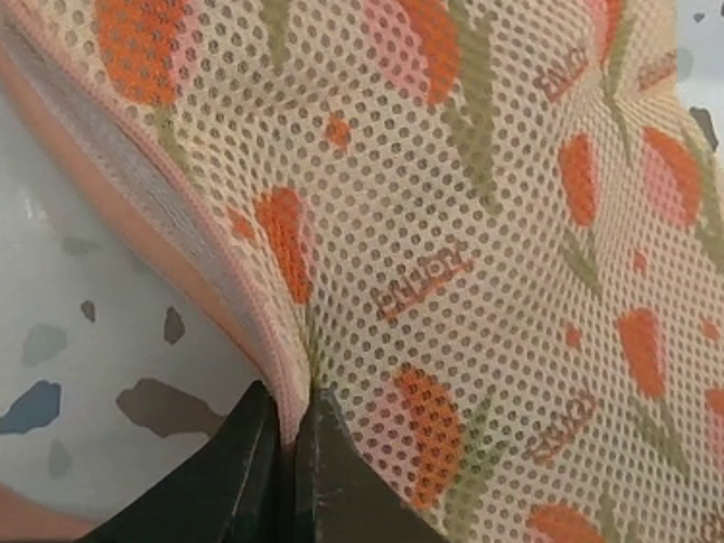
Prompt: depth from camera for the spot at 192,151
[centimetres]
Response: Somewhere near 13.7 centimetres.

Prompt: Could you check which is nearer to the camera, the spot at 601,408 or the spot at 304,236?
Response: The nearer one is the spot at 304,236.

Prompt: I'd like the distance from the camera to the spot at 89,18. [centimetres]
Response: 13.3 centimetres, roughly.

